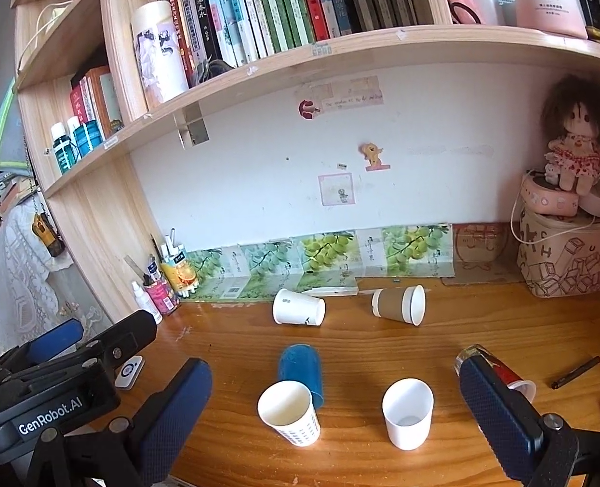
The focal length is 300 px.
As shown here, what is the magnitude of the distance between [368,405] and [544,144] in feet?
1.92

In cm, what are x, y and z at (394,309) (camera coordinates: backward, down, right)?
(-48.4, 11.3, 16.2)

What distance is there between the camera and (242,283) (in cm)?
78.8

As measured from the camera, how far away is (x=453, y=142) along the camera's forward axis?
0.49 meters

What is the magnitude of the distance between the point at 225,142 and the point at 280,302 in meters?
0.38

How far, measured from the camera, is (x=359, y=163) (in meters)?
0.58

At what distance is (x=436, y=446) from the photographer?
28.5cm

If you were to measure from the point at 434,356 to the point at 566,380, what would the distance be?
0.23m

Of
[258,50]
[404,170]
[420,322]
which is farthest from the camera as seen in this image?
[404,170]

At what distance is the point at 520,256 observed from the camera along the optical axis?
1.706 ft

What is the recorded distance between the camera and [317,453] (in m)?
0.33

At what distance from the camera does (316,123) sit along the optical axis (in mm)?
561

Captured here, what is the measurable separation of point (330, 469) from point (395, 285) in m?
0.40

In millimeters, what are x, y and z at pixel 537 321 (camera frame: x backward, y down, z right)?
(-391, 131, 419)

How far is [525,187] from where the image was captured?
435 mm

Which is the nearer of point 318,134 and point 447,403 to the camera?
point 447,403

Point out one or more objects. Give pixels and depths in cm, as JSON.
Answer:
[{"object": "plain white cup", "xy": [408, 413], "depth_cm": 29.6}, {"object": "brown-sleeved cup", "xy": [398, 305], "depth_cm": 47.8}, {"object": "blue cup", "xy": [299, 365], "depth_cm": 41.5}, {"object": "white paper cup", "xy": [297, 307], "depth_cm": 55.1}, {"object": "desk", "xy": [501, 317], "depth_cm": 43.1}, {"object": "patterned paper cup", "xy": [289, 413], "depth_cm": 36.8}]

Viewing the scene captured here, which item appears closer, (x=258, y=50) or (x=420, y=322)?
(x=258, y=50)
